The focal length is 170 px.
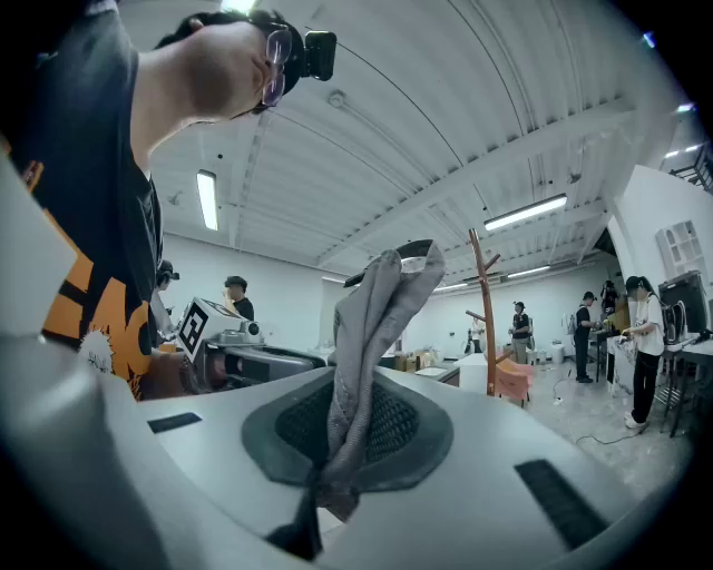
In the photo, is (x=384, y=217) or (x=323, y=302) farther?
(x=323, y=302)

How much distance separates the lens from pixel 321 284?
4447mm

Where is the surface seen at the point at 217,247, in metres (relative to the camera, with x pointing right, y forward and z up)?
(-3.151, 3.162, 0.744)

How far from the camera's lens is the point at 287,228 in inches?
125.28

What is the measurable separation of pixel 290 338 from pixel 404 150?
417.6 cm

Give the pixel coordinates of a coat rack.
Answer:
(487, 305)

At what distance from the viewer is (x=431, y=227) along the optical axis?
3.030m

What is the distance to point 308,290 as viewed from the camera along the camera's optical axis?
13.800 ft

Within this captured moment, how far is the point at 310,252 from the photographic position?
4042 mm

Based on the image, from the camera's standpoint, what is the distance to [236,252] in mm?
3401

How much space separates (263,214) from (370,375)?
3403 millimetres

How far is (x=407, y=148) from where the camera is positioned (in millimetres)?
1681

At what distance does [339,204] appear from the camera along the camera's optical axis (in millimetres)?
2626

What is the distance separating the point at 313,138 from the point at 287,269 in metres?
3.056

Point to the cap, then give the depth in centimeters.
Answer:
(373, 334), 9.9 centimeters

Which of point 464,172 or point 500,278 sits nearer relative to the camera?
point 464,172

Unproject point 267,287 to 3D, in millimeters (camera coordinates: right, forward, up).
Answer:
(-2066, 3670, -175)

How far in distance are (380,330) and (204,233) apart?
444.8 centimetres
